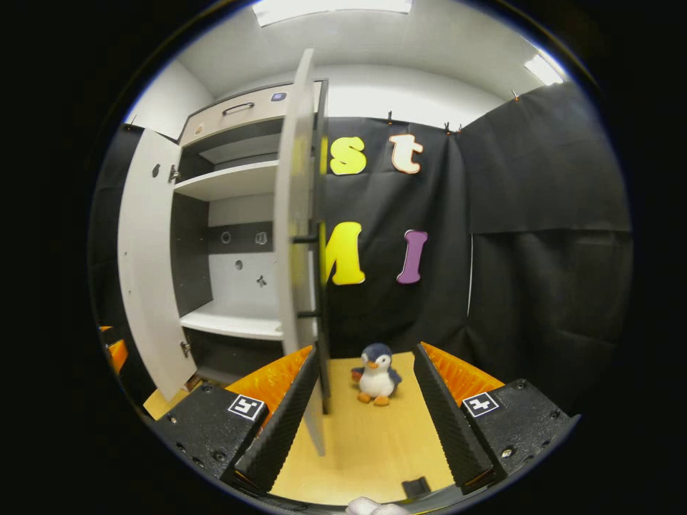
Need to know if the spot at [220, 343] is further from the camera than the penguin plush seen at [376, 373]. Answer yes or no.
yes
Need to know if the spot at [461, 279] is further from the camera than the spot at [238, 200]. Answer yes or no.
yes
Need to know if the spot at [406, 97] is further from the camera than the spot at [524, 194]. Answer yes or no.
yes
